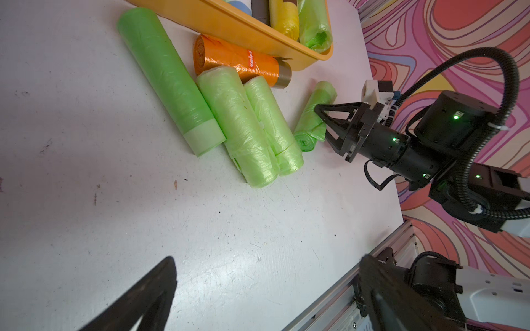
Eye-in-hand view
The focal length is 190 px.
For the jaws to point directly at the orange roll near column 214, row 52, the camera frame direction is up.
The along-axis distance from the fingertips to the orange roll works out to 19 cm.
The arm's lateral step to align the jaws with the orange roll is 6 cm to the left.
